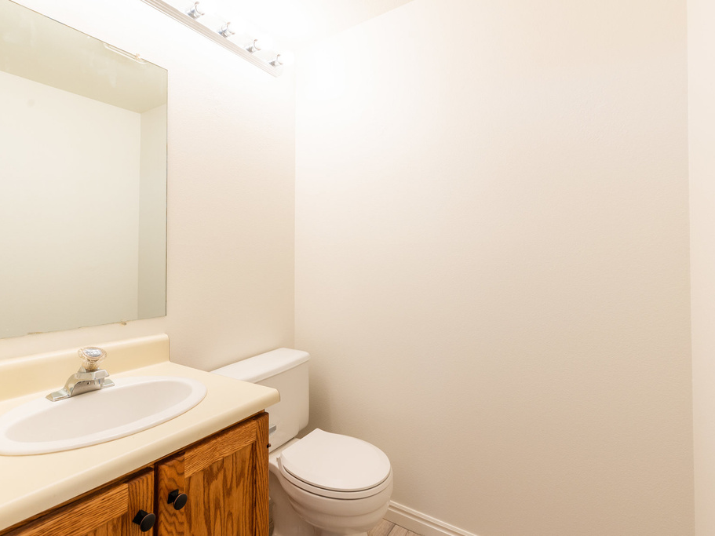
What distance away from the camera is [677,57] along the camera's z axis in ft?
3.74

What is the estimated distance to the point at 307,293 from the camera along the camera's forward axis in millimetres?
1950

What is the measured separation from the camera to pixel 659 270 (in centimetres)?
117

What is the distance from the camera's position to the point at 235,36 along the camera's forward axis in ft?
5.35

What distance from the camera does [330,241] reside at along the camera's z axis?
1.86 meters

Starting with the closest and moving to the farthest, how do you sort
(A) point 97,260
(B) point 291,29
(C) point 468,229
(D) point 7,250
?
(D) point 7,250
(A) point 97,260
(C) point 468,229
(B) point 291,29

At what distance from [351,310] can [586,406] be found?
104 centimetres

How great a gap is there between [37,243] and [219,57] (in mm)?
1021

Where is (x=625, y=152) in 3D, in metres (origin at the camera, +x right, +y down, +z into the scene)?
(0.91, -0.39, 1.22)

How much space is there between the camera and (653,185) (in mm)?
1177

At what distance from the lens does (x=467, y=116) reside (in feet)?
4.88

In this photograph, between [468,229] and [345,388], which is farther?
[345,388]

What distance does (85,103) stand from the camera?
117 centimetres

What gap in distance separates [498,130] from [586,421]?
113 cm

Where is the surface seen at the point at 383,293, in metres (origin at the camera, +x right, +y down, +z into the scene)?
(0.12, 0.12, 1.71)

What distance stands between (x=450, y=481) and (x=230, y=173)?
1.65 metres

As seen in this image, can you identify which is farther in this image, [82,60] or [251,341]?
[251,341]

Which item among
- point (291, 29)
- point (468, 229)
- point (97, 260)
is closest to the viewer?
point (97, 260)

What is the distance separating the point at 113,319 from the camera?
48.2 inches

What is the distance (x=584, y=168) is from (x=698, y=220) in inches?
14.6

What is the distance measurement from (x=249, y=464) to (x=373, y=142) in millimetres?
1396

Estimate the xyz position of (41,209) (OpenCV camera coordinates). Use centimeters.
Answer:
(-93, -17, 107)
